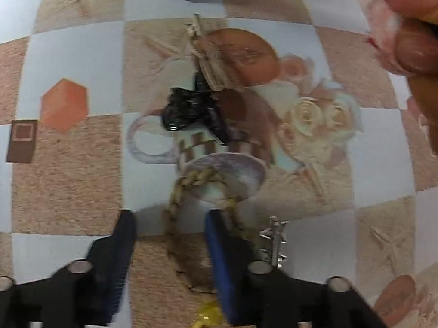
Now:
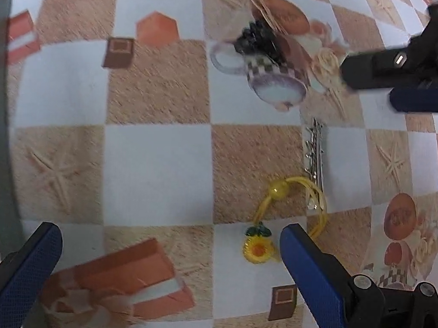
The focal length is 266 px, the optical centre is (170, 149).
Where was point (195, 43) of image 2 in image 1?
[109, 120]
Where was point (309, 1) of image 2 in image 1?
[282, 27]
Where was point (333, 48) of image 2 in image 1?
[315, 95]
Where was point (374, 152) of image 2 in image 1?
[364, 237]
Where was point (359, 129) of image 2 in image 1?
[344, 211]
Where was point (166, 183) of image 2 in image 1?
hidden
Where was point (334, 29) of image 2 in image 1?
[318, 65]
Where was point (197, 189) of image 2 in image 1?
hidden
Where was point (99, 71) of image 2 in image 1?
[2, 166]
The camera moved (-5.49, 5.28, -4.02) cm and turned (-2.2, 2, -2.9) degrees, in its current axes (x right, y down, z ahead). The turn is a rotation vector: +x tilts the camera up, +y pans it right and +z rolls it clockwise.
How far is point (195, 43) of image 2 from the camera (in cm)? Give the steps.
Same point in image 1: (109, 120)
Lens distortion: too large to triangulate
Depth ≈ 17.7 cm
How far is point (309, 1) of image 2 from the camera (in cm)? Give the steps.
Same point in image 1: (282, 27)
Lens distortion: too large to triangulate
Depth ≈ 19.4 cm
